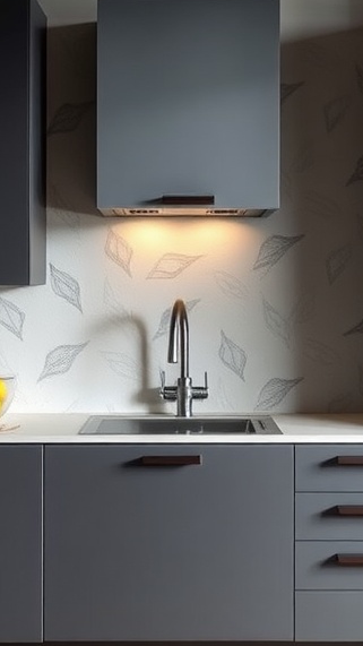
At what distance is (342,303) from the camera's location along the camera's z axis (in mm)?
3625

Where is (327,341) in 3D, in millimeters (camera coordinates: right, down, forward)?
(504, 62, 3630)

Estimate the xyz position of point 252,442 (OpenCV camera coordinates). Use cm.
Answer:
(21, 35, 308)

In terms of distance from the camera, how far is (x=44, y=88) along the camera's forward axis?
3537mm

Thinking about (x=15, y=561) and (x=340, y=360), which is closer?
(x=15, y=561)

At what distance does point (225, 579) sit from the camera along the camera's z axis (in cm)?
309

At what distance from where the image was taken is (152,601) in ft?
10.1

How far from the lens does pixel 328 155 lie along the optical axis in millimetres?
3605

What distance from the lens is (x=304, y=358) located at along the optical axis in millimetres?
3628

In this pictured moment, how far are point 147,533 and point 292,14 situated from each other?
1810 millimetres

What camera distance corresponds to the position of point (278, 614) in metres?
3.10

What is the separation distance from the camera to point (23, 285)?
11.0 feet

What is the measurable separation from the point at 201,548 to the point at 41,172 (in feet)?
4.32

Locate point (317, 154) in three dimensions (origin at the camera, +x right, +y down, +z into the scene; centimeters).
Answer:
(47, -58, 361)

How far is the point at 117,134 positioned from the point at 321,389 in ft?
3.73

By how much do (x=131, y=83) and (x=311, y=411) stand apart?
127cm

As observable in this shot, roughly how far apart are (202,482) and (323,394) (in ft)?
2.42

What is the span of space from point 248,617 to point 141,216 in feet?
4.43

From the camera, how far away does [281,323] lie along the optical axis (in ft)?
11.9

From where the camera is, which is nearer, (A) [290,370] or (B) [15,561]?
(B) [15,561]
